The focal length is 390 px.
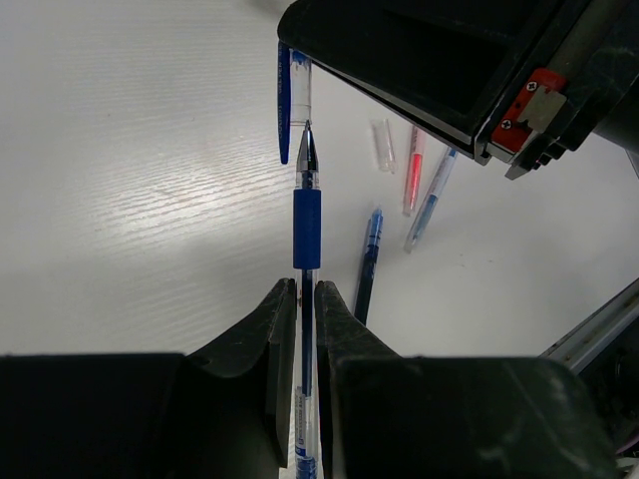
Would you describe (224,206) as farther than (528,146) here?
Yes

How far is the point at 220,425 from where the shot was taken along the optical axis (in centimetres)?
4.9

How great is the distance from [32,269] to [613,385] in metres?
0.48

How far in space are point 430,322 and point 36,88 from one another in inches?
11.95

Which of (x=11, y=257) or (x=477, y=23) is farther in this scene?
(x=11, y=257)

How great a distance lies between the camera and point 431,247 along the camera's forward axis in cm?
32.6

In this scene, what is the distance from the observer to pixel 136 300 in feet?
0.72

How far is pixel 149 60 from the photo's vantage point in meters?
0.26

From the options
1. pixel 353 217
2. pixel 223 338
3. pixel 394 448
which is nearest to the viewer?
pixel 394 448

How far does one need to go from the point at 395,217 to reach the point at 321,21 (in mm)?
205

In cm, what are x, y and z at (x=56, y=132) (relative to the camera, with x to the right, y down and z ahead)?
(-15.0, -6.1, 22.4)

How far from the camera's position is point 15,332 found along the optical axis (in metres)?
0.19

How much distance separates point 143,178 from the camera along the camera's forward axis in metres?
0.24

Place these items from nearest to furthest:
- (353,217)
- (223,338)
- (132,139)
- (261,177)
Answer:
(223,338) → (132,139) → (261,177) → (353,217)

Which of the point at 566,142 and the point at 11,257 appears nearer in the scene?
the point at 566,142

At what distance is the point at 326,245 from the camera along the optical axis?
0.927 ft

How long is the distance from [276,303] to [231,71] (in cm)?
22.6

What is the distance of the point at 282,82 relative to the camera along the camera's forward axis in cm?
14.3

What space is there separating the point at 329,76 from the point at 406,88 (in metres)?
0.23

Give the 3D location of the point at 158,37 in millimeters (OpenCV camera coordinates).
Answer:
(-109, -137, 267)

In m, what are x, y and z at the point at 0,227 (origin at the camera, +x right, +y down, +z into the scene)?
(-0.164, -0.006, 0.201)

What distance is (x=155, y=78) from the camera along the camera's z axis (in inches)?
10.16

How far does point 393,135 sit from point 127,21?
21.4 centimetres
